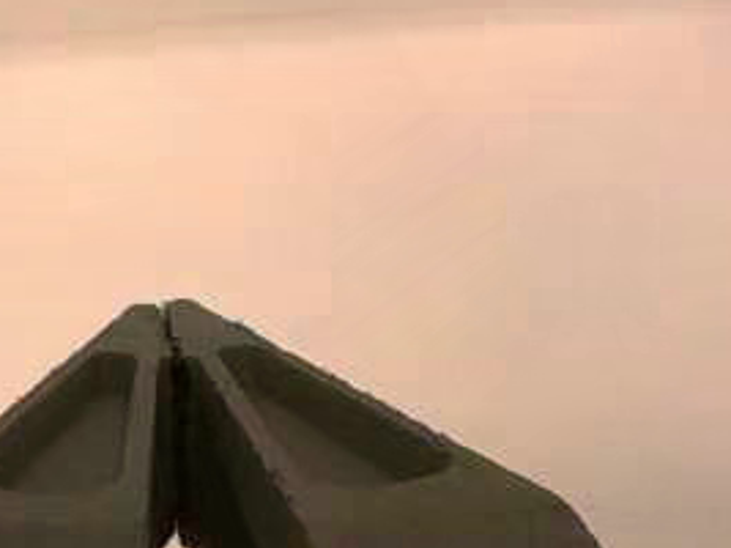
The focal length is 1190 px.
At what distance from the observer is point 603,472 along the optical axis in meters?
0.54

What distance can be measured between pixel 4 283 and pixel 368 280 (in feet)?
0.56

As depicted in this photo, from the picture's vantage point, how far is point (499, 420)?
0.55 meters

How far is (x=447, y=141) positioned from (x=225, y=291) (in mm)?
157

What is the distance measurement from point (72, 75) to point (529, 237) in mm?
248

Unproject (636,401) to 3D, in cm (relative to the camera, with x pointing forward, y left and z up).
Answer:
(56.6, -11.3, -5.3)

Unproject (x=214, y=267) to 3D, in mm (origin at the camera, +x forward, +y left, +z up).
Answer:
(562, 72, 3)

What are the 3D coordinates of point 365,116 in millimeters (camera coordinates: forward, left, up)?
(639, 2, 84)

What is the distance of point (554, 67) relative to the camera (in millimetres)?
688

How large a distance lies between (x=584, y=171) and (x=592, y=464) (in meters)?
0.17

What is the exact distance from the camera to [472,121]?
651 mm

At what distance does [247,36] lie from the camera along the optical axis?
660mm

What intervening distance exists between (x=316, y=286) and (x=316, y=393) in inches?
18.79

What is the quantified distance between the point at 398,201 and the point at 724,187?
16.8cm

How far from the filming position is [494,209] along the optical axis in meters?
0.62

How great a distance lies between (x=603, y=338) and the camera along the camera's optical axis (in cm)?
58.2

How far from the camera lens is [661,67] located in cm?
70.2

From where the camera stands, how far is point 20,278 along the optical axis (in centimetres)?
53.6
